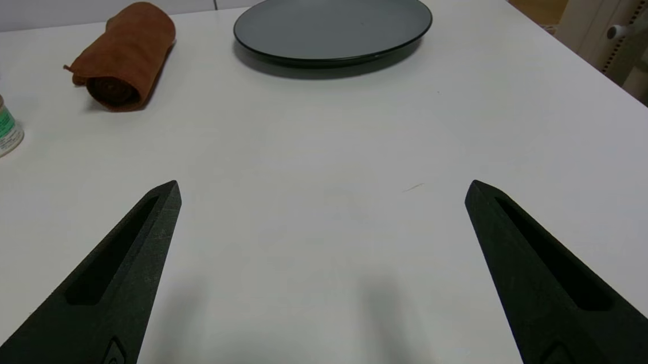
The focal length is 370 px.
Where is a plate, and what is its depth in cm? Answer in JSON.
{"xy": [332, 28], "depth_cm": 46.2}
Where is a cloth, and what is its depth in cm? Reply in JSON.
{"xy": [121, 55], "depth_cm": 35.5}
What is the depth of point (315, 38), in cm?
44.5
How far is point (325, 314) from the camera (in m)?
0.192
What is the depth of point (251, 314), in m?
0.195
